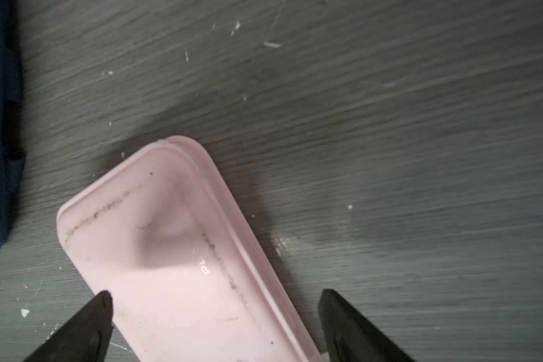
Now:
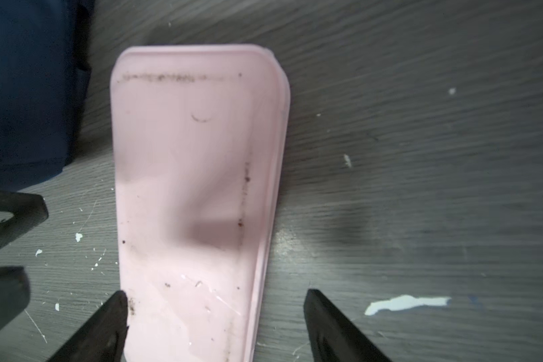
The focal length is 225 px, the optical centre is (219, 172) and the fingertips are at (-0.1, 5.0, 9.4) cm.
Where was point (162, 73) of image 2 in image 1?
[95, 211]
